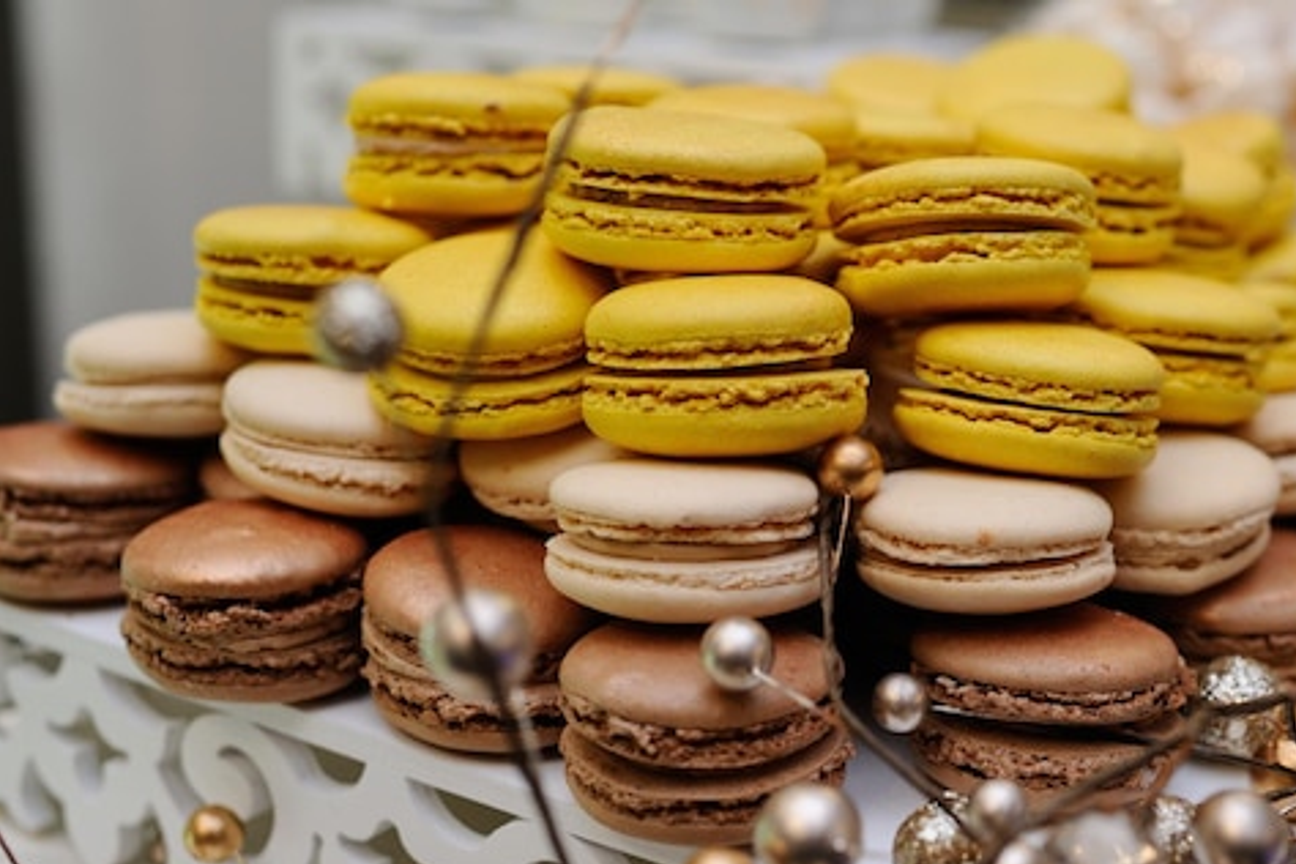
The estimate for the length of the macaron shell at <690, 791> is 44 millimeters.
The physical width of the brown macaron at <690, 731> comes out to 47 millimeters.
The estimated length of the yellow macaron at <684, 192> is 46 millimeters.
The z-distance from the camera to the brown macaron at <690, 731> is 414 millimeters.
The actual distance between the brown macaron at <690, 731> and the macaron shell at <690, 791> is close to 11 millimeters.
